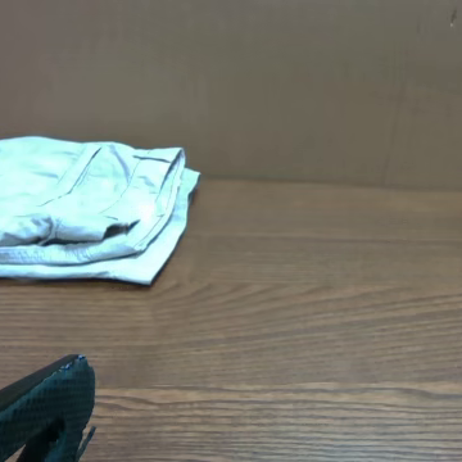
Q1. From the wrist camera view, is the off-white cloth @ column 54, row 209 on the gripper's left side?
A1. yes

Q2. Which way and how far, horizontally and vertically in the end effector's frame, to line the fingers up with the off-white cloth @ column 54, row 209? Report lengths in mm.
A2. left 237 mm / down 88 mm

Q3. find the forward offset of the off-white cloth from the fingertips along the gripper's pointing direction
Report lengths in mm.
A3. roughly 306 mm

